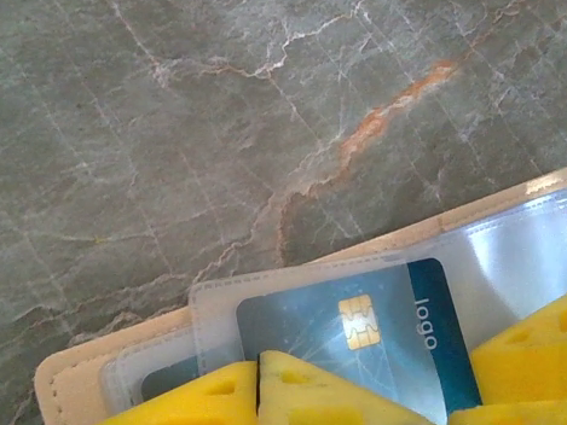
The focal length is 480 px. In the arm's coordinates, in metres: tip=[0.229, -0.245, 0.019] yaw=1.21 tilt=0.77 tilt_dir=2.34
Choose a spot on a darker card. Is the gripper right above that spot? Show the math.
Darker card: at (167, 378)
Going straight down, the gripper lands at: (247, 374)
Gap right in the picture ≈ -0.018 m
Gap up in the picture ≈ 0.001 m
Picture right, in the arm's axes = (cos(yaw), sin(yaw)) = (cos(1.21), sin(1.21)) = (0.353, 0.936)
Picture up, in the arm's axes = (-sin(yaw), cos(yaw)) = (-0.936, 0.353)
Move = gap right × picture right + gap up × picture up = -0.018 × (0.353, 0.936) + 0.001 × (-0.936, 0.353) = (-0.007, -0.016) m
Goal = tip + move = (0.229, -0.245) + (-0.007, -0.016) = (0.222, -0.261) m
Distance to move = √((-0.007)² + (-0.016)²) = 0.017 m
Lined up (within 0.02 m)? 0.017 < 0.02, so yes
